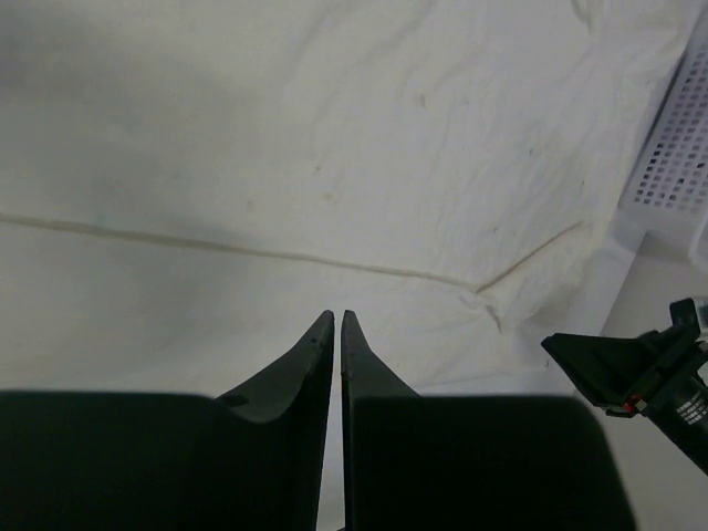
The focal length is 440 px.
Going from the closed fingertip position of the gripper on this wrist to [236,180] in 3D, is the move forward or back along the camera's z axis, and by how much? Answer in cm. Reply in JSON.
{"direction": "forward", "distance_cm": 6.6}

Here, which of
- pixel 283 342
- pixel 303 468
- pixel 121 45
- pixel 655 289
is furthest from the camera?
pixel 655 289

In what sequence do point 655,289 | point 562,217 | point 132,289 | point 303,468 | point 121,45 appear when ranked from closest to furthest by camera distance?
1. point 303,468
2. point 121,45
3. point 132,289
4. point 562,217
5. point 655,289

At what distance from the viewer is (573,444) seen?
0.032 meters

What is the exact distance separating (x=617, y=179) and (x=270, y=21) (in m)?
0.518

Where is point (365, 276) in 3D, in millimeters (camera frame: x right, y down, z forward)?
(8, 4, 301)

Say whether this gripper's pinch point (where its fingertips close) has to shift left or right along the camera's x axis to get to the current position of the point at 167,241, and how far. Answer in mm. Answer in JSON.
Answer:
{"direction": "left", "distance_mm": 82}

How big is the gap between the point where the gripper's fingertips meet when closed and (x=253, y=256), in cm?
10.4

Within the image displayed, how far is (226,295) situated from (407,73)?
0.170 metres

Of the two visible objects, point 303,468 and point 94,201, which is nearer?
point 303,468

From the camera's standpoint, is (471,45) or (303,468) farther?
(471,45)

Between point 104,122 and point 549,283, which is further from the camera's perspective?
point 549,283

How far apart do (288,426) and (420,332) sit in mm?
320

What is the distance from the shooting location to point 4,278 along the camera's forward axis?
0.548 ft

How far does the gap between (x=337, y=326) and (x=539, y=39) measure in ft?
0.894

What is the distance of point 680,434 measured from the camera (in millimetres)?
394

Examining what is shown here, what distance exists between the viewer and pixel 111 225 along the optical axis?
0.185 metres

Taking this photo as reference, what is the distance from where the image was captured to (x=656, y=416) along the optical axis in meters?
0.401

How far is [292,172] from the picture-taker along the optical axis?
0.235m

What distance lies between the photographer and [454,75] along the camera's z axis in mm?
290

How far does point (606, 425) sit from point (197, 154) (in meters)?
0.849

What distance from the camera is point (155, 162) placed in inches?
7.40

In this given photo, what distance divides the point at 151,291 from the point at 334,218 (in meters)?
0.112

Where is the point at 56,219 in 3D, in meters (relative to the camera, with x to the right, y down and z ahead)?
(-0.118, -0.020, 0.171)

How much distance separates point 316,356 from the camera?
10.3cm

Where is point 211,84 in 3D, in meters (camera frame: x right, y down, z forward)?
(-0.063, -0.082, 0.192)

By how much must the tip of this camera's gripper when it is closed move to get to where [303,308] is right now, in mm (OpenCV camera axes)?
(-26, 8, 125)
